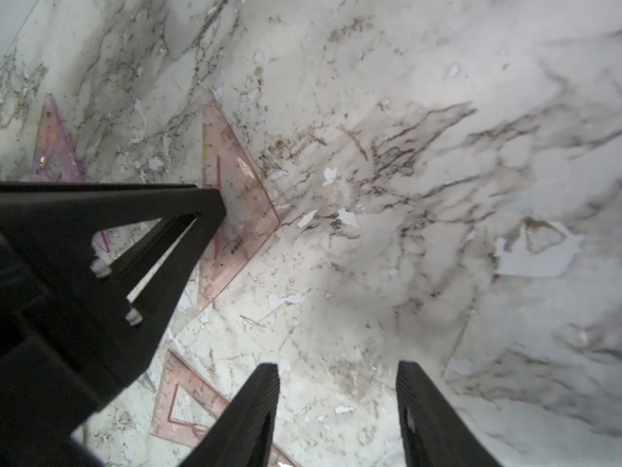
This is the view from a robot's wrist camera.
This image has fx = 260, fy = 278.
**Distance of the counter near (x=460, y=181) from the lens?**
9.3 cm

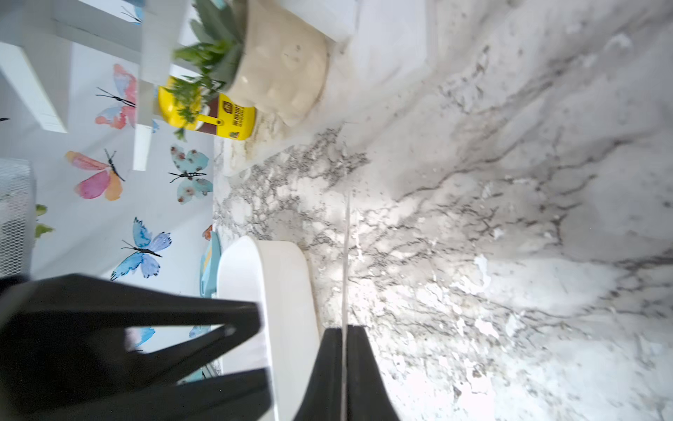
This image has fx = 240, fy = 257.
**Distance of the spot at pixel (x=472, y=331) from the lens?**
14.8 cm

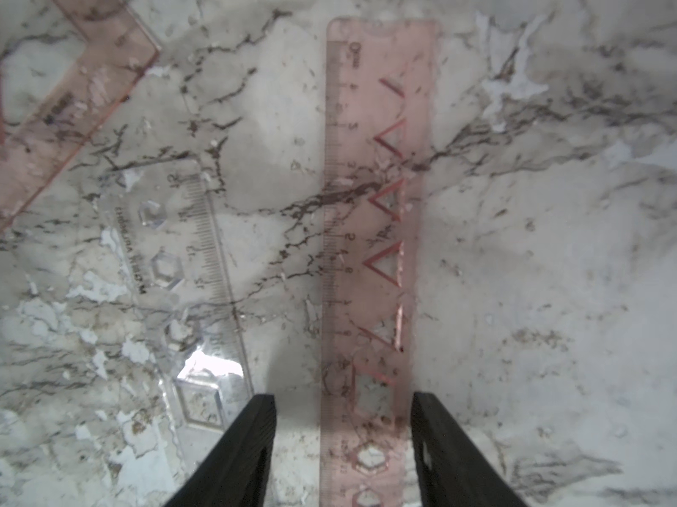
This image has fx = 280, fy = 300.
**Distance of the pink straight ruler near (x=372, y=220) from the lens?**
8.8 cm

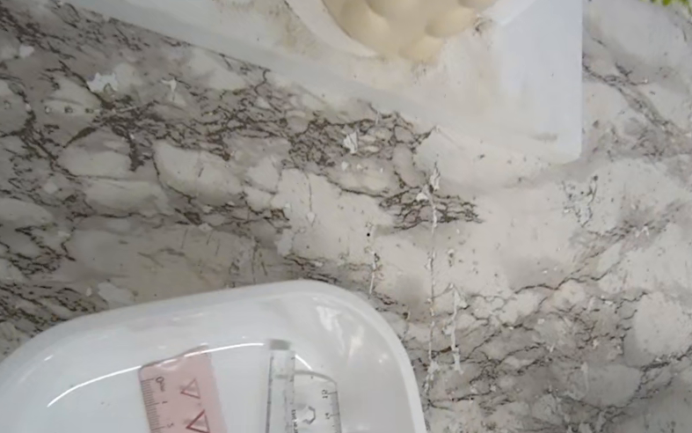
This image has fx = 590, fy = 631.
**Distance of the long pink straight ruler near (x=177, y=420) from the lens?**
25.3 cm

